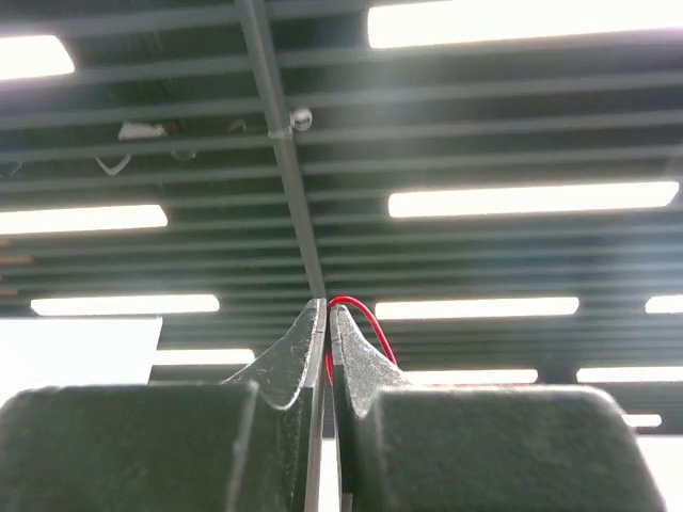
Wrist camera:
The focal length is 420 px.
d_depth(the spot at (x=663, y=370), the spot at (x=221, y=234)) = 0.84 meters
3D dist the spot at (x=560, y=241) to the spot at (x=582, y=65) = 0.92 meters
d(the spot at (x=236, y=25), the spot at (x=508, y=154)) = 1.05 meters
